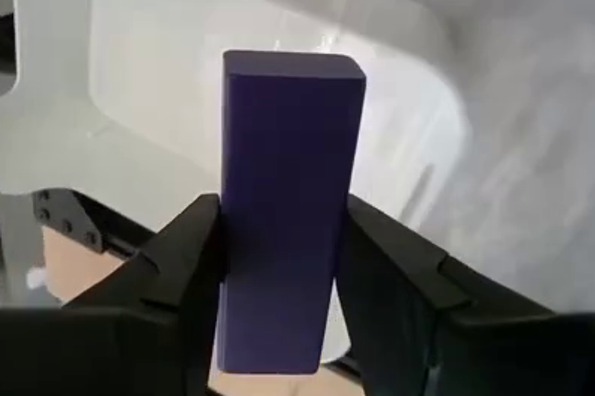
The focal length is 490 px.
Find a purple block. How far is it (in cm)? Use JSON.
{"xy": [293, 96], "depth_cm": 8.4}
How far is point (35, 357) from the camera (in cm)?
3.7
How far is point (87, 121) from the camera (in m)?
0.286
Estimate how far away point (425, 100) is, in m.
0.208
